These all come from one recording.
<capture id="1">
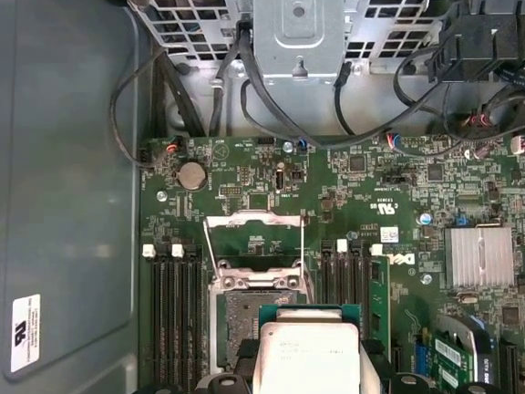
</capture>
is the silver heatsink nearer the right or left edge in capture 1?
right
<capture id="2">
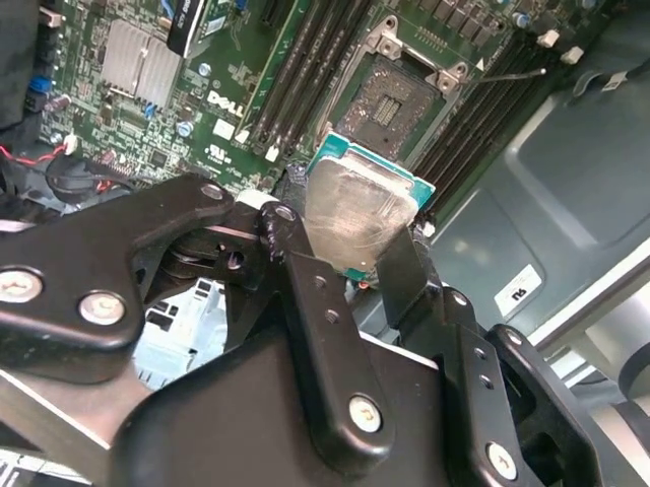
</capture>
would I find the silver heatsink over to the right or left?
left
